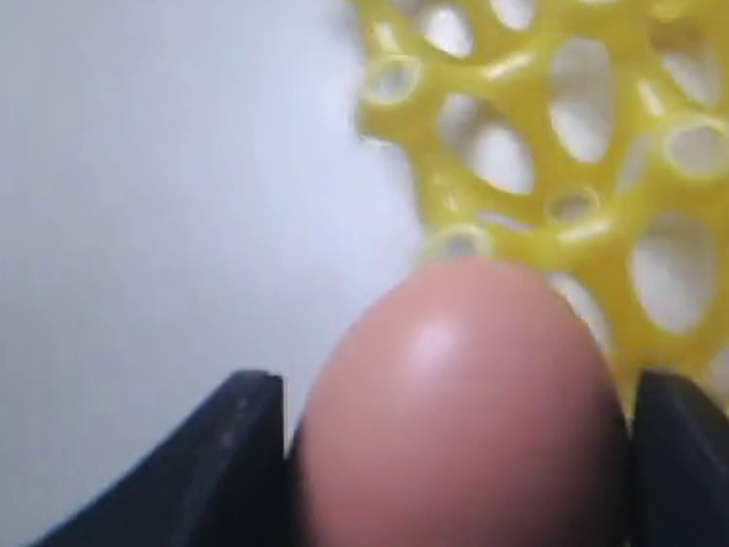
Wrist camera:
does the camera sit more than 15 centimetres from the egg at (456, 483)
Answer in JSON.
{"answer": false}
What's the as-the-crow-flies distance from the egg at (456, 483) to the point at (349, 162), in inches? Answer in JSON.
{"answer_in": 6.5}
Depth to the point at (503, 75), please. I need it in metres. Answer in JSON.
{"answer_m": 0.216}
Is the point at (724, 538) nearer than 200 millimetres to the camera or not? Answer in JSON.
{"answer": true}
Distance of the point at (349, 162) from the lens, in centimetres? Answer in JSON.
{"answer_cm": 26.3}
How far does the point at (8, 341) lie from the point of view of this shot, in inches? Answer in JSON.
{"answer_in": 10.8}
